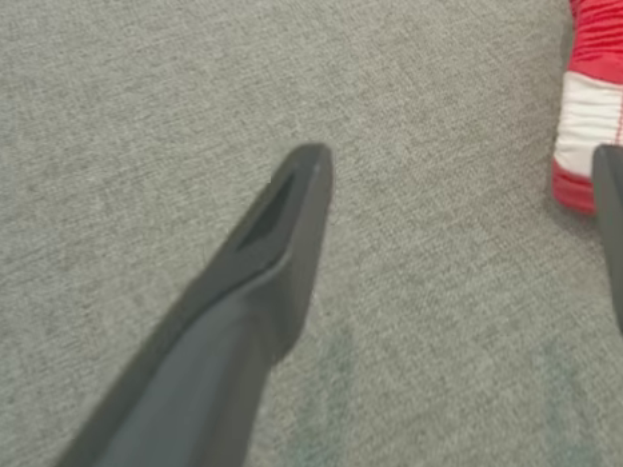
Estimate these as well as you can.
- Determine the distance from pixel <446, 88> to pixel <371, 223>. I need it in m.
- About 0.050 m apart.
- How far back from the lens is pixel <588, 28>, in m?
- 0.143 m from the camera.
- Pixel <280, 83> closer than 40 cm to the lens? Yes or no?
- Yes
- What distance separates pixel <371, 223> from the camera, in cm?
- Pixel <371, 223> sits about 16.2 cm away.
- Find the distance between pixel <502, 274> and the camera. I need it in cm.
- Pixel <502, 274> sits about 15.1 cm away.
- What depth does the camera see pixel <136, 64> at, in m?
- It's roughly 0.199 m from the lens.
